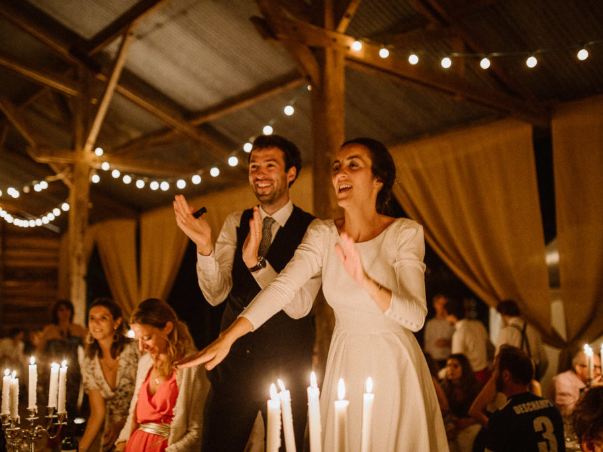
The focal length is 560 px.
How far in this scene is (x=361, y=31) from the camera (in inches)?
209

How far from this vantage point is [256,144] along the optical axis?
7.03 feet

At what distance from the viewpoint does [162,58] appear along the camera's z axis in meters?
7.06

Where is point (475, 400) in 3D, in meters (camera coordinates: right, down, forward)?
(1.18, 1.19, 3.84)

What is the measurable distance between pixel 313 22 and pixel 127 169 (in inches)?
173

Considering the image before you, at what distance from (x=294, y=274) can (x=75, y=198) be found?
6.48m

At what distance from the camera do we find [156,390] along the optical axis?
105 inches

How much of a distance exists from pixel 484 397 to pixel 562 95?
299 cm

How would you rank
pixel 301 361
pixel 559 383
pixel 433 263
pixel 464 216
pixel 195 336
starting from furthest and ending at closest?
1. pixel 195 336
2. pixel 433 263
3. pixel 464 216
4. pixel 559 383
5. pixel 301 361

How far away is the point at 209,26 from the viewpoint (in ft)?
19.8

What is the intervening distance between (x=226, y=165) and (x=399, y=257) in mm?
7067

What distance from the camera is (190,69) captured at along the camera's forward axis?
697 centimetres

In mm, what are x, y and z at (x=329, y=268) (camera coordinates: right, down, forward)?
(85, 130, 1734)

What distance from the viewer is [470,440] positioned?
3.75 m

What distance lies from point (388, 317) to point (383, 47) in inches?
123

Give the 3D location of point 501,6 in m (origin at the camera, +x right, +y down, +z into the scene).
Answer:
(1.64, -1.80, 4.62)

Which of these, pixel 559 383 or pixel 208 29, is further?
pixel 208 29

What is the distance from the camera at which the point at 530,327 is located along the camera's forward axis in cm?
472

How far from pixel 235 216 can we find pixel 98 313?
138 cm

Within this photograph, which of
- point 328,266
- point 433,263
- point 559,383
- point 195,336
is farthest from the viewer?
point 195,336

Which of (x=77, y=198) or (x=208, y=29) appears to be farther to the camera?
(x=77, y=198)

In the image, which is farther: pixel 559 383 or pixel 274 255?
pixel 559 383

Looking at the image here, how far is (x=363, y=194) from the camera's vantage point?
173cm
